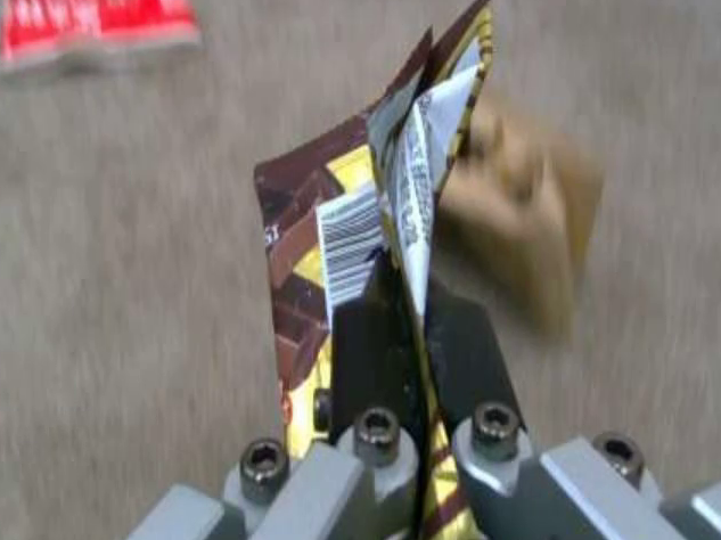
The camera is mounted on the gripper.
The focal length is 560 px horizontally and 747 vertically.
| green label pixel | green label not found |
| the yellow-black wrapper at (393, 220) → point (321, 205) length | 3.9 centimeters |
